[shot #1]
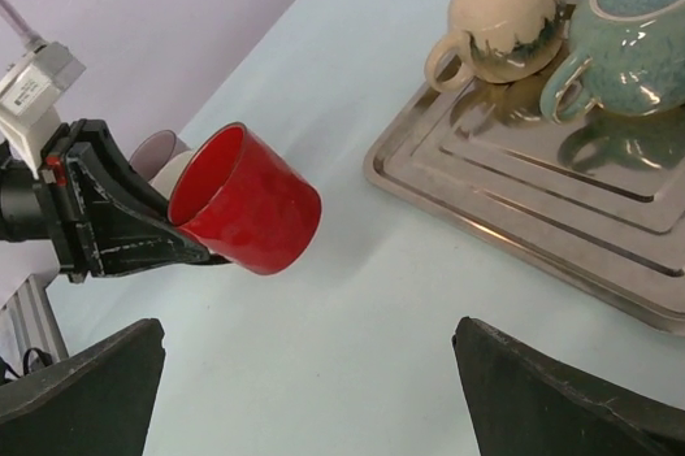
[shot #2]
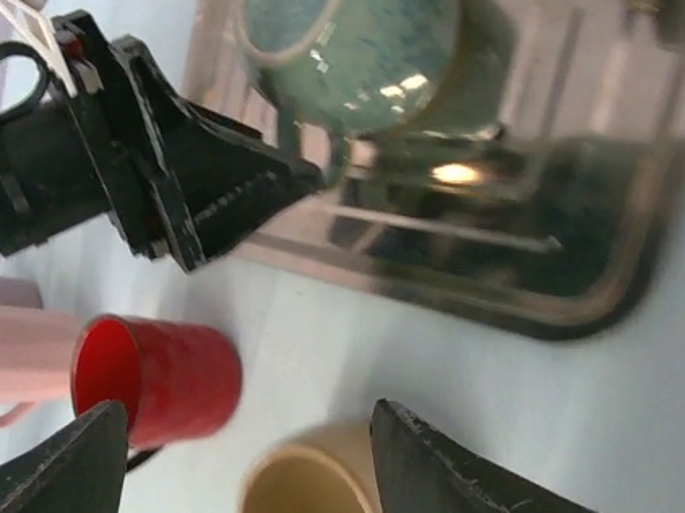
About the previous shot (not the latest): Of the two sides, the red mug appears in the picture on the left.
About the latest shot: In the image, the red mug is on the left.
